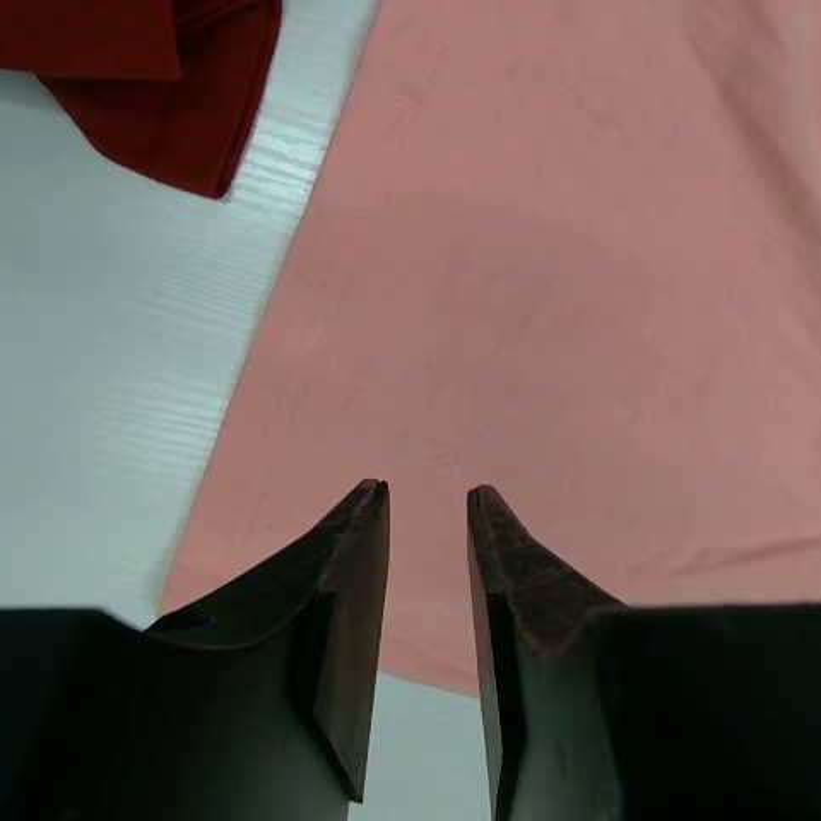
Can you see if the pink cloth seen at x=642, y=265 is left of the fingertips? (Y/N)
N
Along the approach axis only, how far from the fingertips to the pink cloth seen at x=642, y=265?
About 4.6 in, forward only.
